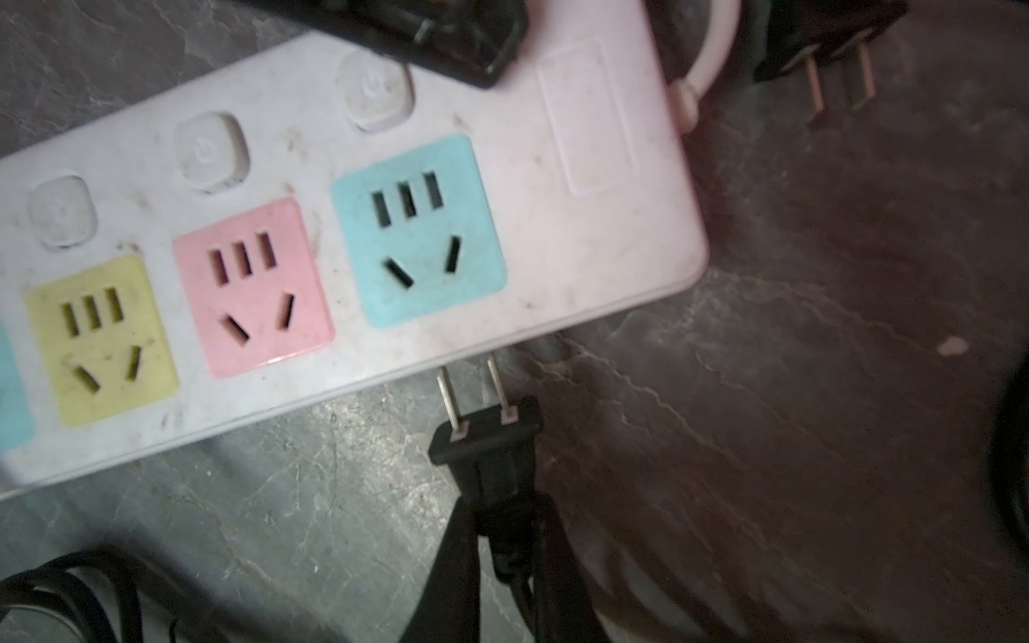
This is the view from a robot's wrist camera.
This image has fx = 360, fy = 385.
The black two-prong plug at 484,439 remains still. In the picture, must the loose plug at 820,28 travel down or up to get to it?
down
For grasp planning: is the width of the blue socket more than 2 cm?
yep
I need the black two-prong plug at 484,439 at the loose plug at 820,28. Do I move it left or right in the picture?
right
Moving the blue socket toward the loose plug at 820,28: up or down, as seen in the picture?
up
